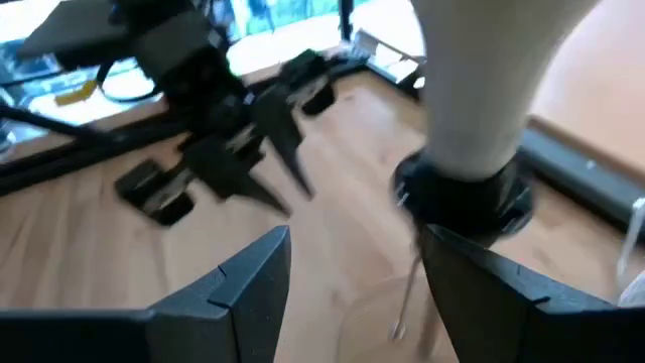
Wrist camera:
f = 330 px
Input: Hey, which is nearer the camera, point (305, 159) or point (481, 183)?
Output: point (481, 183)
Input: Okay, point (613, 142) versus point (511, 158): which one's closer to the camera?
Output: point (511, 158)
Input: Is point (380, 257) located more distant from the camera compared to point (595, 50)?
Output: no
